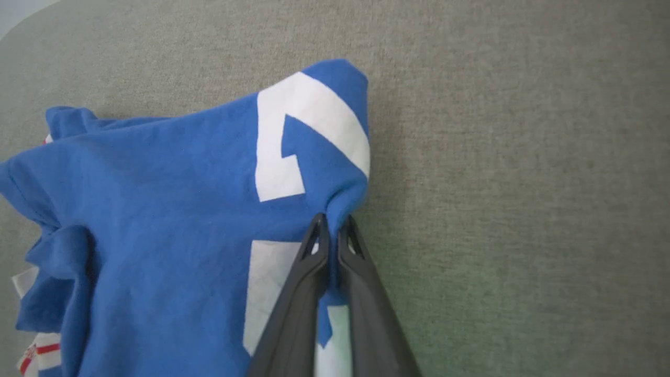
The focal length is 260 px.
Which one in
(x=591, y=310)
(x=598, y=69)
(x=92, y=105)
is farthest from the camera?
(x=92, y=105)

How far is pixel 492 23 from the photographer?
0.139 meters

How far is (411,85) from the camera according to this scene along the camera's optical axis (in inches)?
5.45

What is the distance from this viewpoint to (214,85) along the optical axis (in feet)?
0.566

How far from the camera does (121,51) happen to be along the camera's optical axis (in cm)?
22.0

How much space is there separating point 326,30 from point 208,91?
8.8 cm

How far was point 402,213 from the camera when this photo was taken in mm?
123

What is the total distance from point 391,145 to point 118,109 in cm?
20.8

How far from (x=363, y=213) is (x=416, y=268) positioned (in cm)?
3.5

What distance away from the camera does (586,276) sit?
10.1 cm

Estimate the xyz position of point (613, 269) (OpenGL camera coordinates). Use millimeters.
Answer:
(113, -25, -99)

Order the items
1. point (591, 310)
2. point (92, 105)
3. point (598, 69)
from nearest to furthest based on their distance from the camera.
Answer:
point (591, 310) < point (598, 69) < point (92, 105)

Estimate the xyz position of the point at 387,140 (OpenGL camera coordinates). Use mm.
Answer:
(27, 35, -133)

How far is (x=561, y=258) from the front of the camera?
4.11 inches

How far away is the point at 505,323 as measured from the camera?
0.105 metres

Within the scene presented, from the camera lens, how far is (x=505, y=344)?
0.340 feet

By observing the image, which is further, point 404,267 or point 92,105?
point 92,105

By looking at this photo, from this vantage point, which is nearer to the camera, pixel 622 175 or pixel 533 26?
pixel 622 175

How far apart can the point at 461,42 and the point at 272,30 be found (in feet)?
0.405

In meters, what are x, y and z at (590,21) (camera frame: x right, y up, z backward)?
(0.134, 0.098, -0.127)

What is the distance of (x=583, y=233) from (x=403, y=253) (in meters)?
0.074

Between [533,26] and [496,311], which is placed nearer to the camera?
[496,311]

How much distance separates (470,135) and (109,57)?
30.2 cm
